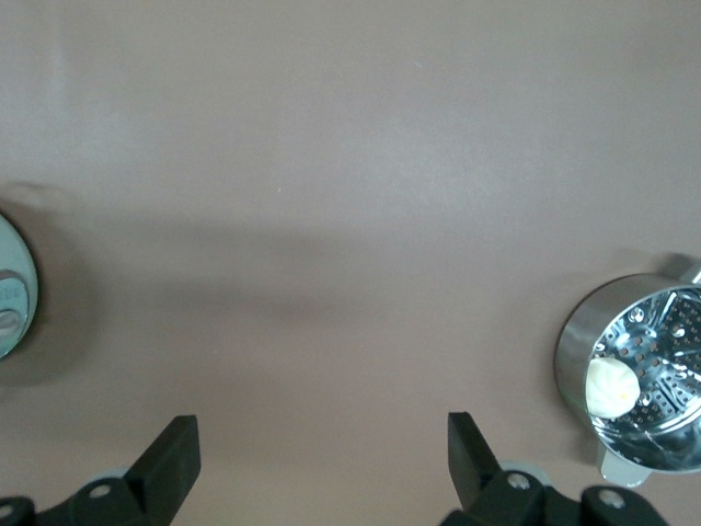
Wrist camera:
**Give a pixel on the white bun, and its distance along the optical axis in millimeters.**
(609, 386), 540 millimeters

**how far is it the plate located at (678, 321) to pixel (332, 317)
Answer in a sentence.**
There isn't a plate in this view.

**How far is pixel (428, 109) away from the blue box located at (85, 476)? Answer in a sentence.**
I don't see the blue box anywhere in the frame.

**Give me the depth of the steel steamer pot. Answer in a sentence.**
I'd estimate 581 millimeters.

